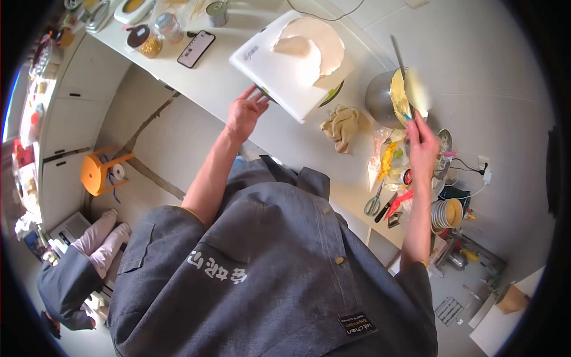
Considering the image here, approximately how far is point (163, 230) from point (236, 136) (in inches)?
10.28

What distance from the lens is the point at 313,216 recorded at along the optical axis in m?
0.293

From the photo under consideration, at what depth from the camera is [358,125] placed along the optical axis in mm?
652

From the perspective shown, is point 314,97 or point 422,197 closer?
point 422,197

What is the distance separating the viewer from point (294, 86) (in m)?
0.448

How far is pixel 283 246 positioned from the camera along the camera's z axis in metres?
0.242

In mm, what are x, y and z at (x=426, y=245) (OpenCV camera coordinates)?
(323, 160, 286)

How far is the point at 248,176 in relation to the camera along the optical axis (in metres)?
0.449

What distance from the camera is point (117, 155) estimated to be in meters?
1.141

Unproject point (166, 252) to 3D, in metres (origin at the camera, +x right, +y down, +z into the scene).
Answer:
(-0.140, 0.096, 0.178)

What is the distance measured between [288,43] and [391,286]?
0.524m

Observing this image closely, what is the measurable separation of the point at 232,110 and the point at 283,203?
0.247 meters

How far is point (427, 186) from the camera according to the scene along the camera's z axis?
0.917ft

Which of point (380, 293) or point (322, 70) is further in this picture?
point (322, 70)

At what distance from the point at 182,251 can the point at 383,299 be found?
0.263 m

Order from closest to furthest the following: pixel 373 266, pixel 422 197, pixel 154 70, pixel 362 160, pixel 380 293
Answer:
pixel 380 293 < pixel 373 266 < pixel 422 197 < pixel 154 70 < pixel 362 160

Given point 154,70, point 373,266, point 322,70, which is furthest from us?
point 154,70

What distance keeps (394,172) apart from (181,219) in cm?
86.3

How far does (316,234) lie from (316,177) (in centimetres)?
26.0

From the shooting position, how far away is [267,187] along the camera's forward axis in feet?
1.179

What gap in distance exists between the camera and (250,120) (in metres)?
0.444

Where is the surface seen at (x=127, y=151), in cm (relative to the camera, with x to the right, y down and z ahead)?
(-133.1, -19.0, 116.0)
